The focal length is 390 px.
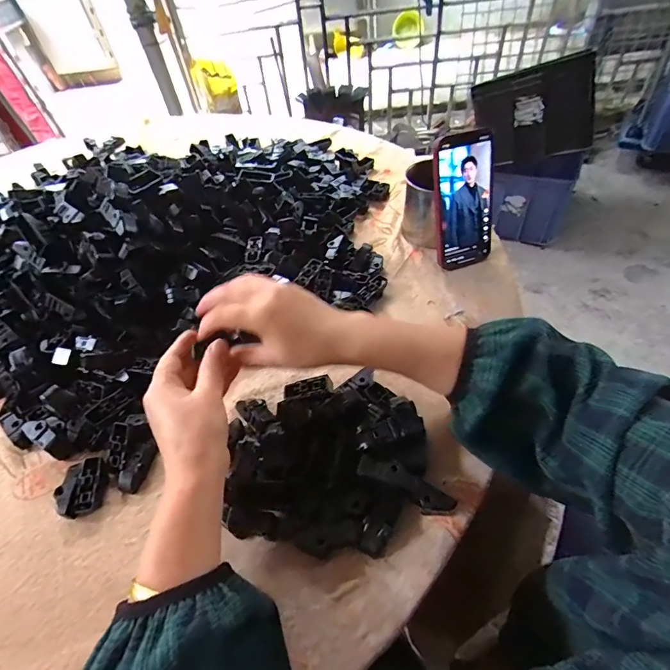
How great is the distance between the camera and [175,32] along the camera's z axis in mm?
2131

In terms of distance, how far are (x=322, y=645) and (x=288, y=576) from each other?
5.0 cm

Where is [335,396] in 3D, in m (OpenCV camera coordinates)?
(0.001, 0.057, 0.359)

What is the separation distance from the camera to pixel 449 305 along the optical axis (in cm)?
47.9

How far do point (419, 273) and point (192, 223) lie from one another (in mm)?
303

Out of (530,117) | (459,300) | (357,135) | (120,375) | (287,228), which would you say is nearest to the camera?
(120,375)

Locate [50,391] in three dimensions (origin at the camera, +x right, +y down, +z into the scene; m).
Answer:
(-0.276, 0.055, 0.379)

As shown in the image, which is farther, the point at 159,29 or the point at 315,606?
the point at 159,29

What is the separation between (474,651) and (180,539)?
40.8 centimetres

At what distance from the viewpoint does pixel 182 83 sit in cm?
229.2

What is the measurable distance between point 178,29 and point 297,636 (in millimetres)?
2824

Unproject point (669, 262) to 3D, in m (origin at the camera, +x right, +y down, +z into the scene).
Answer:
(1.554, -0.335, 1.813)

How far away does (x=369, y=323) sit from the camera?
0.325 metres

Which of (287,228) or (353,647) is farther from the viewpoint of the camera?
(287,228)

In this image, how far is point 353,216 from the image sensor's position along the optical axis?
617 mm

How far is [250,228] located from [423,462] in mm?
380

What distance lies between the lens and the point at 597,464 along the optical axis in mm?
279

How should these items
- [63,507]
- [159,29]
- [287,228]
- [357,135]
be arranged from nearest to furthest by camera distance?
[63,507], [287,228], [357,135], [159,29]

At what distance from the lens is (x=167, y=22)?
2055mm

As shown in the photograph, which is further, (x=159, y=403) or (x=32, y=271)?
(x=32, y=271)

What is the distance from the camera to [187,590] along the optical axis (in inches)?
9.26

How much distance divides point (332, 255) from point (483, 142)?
0.737 feet

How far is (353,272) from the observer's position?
0.511 metres
